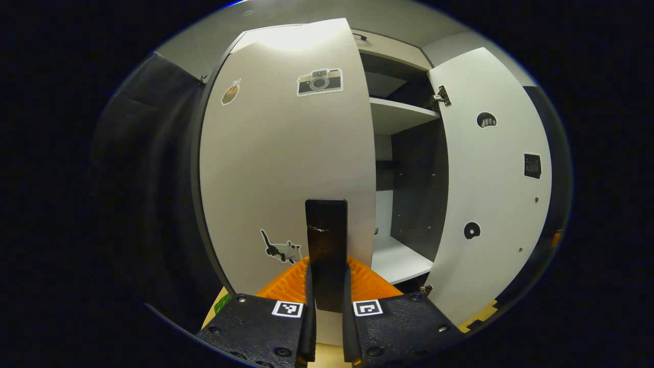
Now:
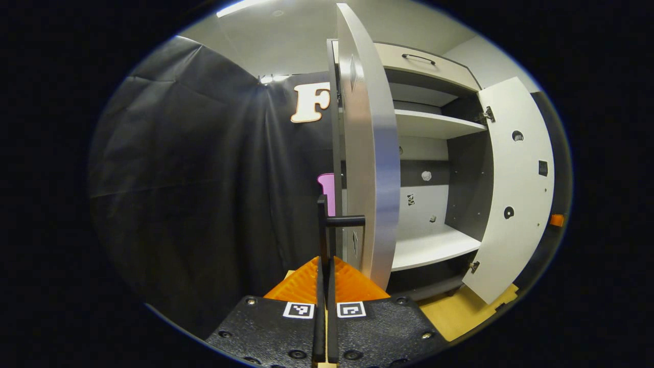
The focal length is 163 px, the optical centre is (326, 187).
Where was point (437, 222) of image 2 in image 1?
[380, 234]
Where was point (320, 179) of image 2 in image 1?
hidden
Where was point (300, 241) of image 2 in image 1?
hidden
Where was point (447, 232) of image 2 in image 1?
[393, 248]
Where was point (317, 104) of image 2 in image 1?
hidden
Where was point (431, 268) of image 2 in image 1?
hidden
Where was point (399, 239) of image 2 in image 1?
hidden
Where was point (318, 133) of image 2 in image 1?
hidden
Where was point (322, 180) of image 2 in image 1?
hidden
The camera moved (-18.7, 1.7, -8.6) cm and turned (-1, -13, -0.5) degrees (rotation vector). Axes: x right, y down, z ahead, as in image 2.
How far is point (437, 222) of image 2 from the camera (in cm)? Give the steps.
In image 1: (380, 234)
Lens distortion: too large to triangulate
Depth ≈ 65.5 cm
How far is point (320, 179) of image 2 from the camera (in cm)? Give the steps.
In image 1: hidden, so can't triangulate
Depth ≈ 89.1 cm
